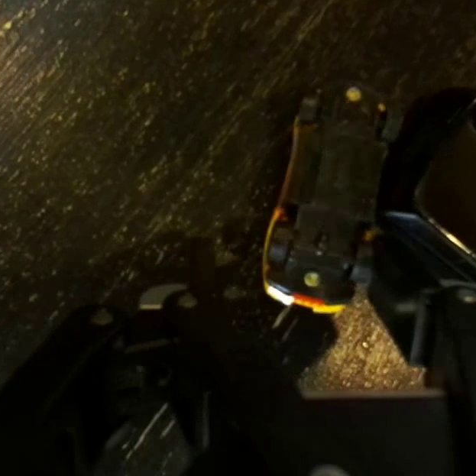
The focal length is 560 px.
| the small toy car at x=332, y=194 real width | 28 mm |
| spatial distance the small toy car at x=332, y=194 to the dark table at x=6, y=156 | 99 mm |
| the small toy car at x=332, y=194 tip-to-tip length | 71 mm |
| the small toy car at x=332, y=194 camera range | 170 mm |
| distance from camera to the dark table at x=6, y=156 | 169 mm |
